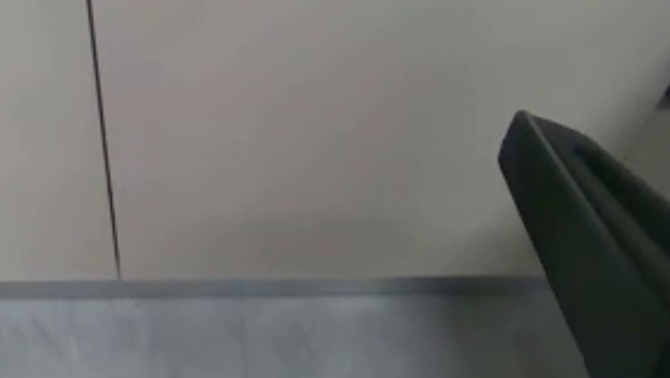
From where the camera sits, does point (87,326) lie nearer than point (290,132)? No
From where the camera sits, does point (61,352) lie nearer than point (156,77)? No
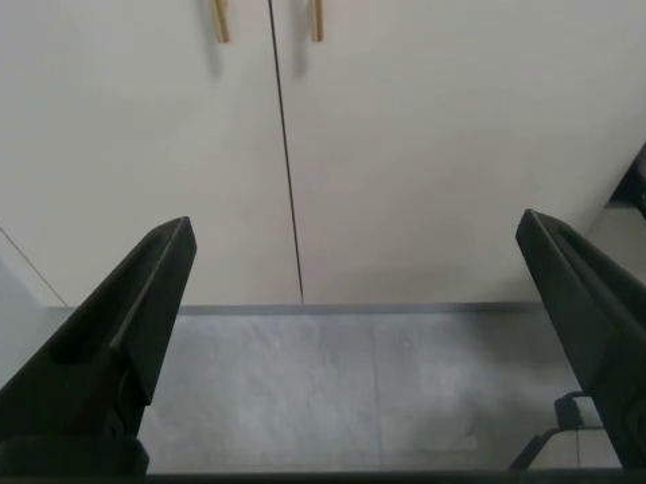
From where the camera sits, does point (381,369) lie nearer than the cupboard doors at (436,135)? No
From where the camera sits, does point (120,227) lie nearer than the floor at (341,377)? Yes
